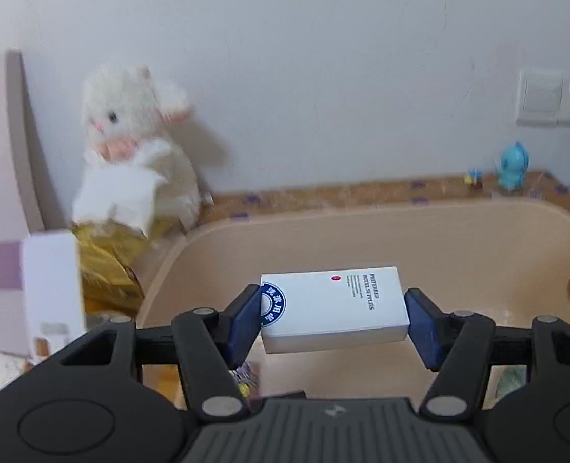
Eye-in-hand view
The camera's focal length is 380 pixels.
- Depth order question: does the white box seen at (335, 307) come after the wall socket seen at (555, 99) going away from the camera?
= no
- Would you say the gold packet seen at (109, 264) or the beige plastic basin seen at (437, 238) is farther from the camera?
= gold packet
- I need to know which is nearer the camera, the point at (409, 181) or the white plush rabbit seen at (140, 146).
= white plush rabbit seen at (140, 146)
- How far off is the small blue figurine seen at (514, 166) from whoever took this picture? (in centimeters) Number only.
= 48.9
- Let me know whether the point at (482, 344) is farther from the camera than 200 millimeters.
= no
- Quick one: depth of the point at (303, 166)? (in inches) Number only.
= 22.3
